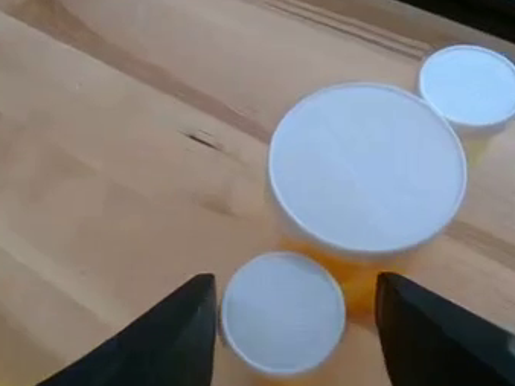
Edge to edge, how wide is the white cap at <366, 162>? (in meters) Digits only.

0.044

